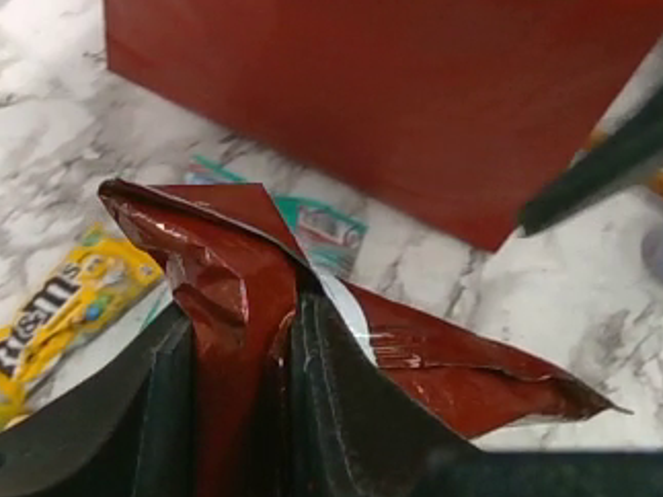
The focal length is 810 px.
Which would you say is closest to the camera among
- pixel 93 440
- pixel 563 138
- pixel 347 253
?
pixel 93 440

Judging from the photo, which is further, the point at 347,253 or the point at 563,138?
the point at 347,253

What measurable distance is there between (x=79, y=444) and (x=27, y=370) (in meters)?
0.42

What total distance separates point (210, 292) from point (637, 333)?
1.763ft

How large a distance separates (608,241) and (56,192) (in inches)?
16.37

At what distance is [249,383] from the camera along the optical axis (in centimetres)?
13.6

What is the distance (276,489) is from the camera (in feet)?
0.47

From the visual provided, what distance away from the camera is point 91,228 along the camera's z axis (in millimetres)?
529

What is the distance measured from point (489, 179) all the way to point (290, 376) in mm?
396

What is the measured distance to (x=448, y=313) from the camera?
0.58 metres

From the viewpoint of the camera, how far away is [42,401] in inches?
19.22

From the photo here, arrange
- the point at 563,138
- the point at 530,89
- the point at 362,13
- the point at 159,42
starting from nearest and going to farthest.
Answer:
the point at 362,13, the point at 530,89, the point at 563,138, the point at 159,42

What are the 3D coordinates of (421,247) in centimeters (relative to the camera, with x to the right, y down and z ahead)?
(6.5, -0.1, 59.4)

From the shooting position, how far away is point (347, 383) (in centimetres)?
9.9

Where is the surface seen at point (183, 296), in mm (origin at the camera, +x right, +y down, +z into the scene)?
(-26, 9, 143)

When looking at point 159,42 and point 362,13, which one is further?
point 159,42

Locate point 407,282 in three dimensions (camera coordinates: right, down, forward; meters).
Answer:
(0.054, 0.024, 0.580)

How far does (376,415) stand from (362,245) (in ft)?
1.62

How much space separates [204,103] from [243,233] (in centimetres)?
41.3

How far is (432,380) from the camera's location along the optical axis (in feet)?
0.68

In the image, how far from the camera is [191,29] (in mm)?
458

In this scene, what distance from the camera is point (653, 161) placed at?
0.21 meters
